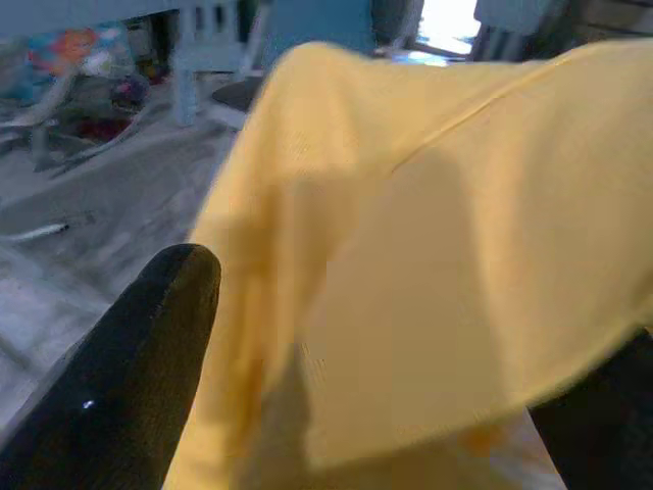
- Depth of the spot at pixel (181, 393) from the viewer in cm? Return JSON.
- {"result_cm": 7.4}
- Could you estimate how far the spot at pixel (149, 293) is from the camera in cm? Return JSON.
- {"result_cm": 7.3}
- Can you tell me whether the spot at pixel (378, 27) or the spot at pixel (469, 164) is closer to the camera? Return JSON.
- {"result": "spot at pixel (469, 164)"}
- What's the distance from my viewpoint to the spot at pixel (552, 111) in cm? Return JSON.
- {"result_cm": 8.9}
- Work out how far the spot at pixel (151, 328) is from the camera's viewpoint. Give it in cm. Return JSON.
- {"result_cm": 6.5}
